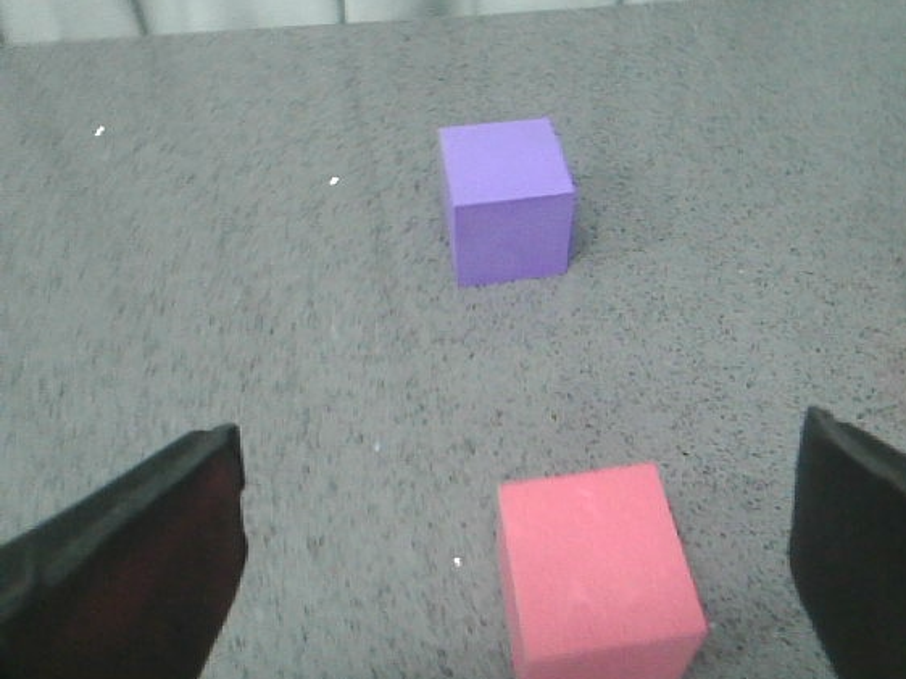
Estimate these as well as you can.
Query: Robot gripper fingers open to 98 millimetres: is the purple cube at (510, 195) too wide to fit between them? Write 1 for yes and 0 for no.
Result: 0
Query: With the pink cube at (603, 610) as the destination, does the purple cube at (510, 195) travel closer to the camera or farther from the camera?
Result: closer
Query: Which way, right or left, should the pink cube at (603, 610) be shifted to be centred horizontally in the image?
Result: left
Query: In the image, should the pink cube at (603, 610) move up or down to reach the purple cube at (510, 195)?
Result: up
